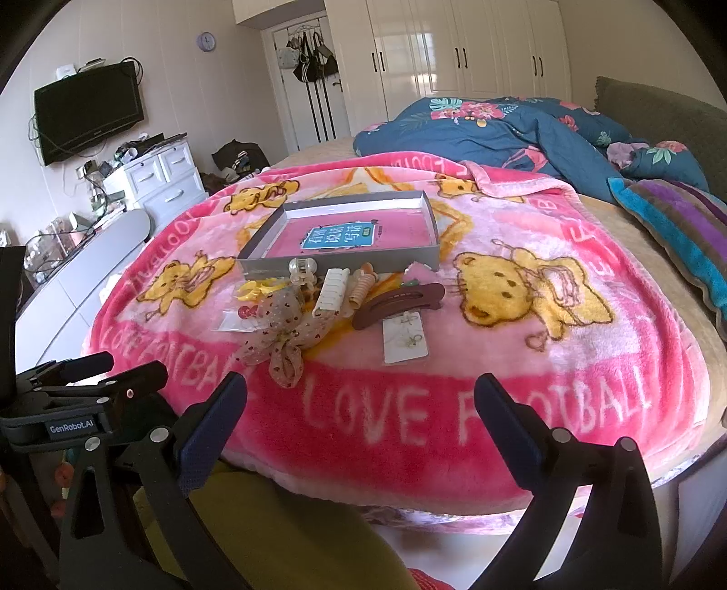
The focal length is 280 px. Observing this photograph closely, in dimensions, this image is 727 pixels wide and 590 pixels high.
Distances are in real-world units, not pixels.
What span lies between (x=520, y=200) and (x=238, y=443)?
665mm

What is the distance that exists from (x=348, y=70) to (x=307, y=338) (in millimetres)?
2885

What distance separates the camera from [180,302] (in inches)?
14.84

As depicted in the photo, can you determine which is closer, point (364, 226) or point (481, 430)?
point (481, 430)

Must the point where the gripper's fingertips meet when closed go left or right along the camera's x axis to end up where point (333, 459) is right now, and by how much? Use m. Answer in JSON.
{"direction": "left", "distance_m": 0.026}

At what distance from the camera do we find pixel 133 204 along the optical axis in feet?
3.41

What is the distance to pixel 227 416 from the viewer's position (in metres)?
0.09

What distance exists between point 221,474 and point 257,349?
0.494 feet

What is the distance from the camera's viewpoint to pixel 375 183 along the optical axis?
2.271ft

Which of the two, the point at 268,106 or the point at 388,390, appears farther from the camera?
the point at 268,106

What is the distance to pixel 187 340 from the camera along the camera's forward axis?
0.32m

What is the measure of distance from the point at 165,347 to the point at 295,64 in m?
3.64

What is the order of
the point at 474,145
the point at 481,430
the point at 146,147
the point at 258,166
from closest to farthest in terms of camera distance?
the point at 481,430, the point at 474,145, the point at 146,147, the point at 258,166

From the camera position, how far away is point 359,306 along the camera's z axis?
32.0 cm

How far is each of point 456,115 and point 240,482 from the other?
2.962ft

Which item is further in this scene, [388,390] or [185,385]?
[185,385]

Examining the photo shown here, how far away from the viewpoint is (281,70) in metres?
2.50

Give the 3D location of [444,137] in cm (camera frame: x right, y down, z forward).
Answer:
(22.3, -43.2, 63.5)

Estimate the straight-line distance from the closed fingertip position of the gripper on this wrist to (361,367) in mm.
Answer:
139

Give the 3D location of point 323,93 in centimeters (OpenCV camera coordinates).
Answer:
(-46.5, -249.9, 271.2)

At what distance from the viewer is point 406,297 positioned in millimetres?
308

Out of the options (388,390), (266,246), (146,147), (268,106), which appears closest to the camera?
(388,390)

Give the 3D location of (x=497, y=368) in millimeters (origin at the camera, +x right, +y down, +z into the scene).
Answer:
(128, 66, 235)

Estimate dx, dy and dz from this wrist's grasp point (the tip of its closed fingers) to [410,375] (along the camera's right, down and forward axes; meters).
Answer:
(0.044, 0.034, 0.119)

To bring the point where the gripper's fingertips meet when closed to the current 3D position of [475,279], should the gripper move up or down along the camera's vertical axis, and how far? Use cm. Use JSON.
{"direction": "up", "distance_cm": 6.1}

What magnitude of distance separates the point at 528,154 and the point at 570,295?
1.799 ft

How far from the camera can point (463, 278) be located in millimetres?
351
